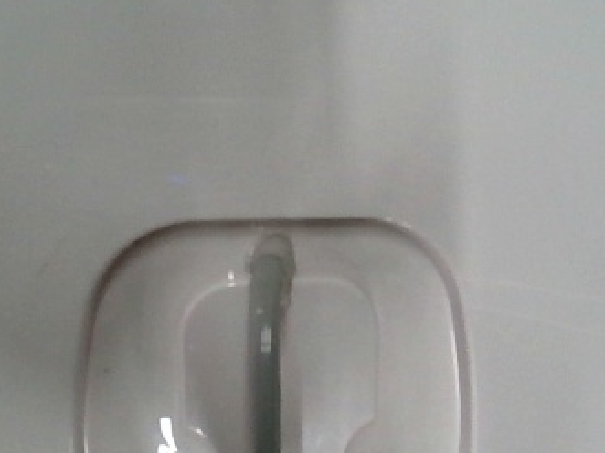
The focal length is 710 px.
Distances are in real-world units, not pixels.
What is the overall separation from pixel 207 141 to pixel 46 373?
66 mm

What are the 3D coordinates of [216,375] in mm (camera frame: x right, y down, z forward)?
(-20, 34, 162)

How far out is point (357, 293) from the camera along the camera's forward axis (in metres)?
0.166

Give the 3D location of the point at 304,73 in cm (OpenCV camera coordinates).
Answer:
(0.0, -3.3, 15.8)

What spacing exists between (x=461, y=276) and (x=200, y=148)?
68 millimetres

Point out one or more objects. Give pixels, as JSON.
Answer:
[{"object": "clear handle", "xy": [267, 351]}]

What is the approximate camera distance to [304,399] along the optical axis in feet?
0.544

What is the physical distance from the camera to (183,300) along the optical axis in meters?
0.163

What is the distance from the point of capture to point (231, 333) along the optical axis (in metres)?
0.161

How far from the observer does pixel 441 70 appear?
0.160 m

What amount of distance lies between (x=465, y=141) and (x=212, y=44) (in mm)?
60

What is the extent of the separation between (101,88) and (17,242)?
0.129ft

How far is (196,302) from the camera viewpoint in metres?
0.163

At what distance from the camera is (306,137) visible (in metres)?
0.160

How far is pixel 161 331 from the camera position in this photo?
0.164 m
